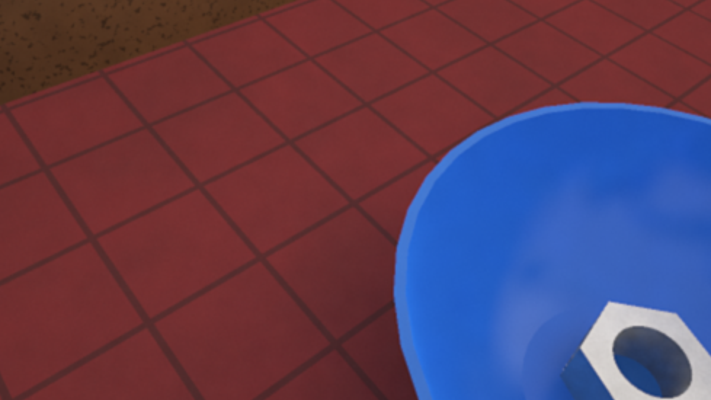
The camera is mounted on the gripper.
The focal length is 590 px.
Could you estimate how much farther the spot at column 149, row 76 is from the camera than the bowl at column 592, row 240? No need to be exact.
Just about 7 centimetres.
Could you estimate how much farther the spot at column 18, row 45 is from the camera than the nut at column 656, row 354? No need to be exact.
Just about 31 centimetres.
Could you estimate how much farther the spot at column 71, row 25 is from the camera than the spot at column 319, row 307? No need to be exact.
Just about 31 centimetres.
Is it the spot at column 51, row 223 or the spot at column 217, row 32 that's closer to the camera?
Going with the spot at column 51, row 223.
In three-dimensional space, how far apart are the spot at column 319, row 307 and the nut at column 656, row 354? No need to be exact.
Estimated: 12 centimetres.
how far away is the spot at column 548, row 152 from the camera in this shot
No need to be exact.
Around 21 centimetres.
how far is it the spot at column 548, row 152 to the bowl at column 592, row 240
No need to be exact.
4 centimetres or so.
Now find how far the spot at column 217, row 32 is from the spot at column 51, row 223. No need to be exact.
I get 14 centimetres.
